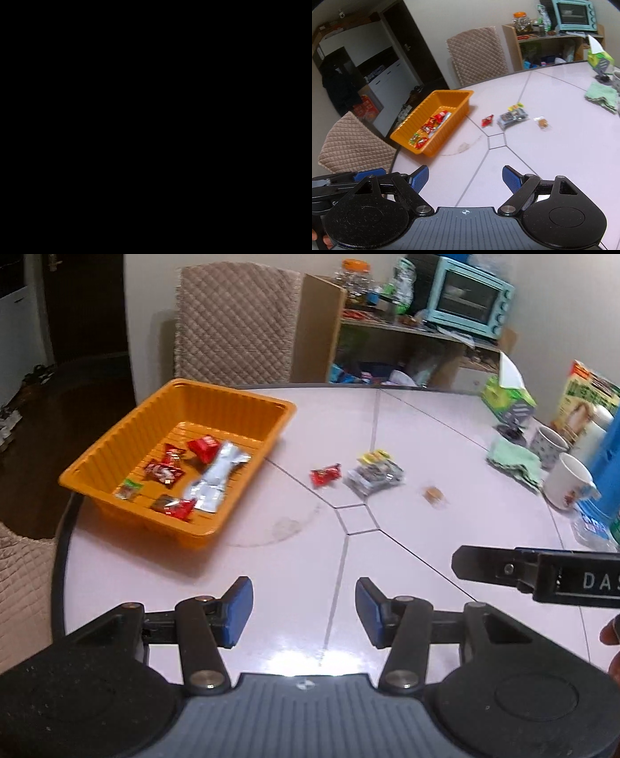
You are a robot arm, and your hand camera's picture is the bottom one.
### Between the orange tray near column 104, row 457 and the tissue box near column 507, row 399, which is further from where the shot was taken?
The tissue box

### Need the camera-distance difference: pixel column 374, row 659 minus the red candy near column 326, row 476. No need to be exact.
-155 millimetres

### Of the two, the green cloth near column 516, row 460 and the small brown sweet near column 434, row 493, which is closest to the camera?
The small brown sweet

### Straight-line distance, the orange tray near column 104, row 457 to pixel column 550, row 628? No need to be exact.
624 millimetres

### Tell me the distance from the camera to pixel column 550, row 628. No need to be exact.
335 millimetres

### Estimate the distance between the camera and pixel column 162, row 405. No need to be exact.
456 millimetres

